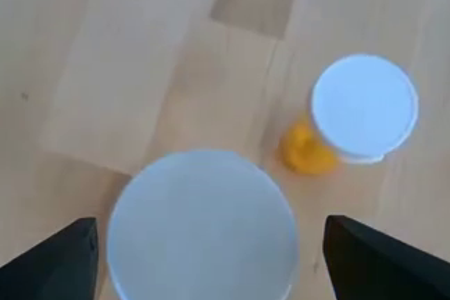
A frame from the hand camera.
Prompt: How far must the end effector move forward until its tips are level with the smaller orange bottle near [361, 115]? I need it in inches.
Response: 0.5 inches

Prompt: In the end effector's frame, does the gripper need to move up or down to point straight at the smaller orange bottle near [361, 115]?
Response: up

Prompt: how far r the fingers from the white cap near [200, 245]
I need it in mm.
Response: 9 millimetres

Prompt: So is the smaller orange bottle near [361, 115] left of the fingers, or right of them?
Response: right

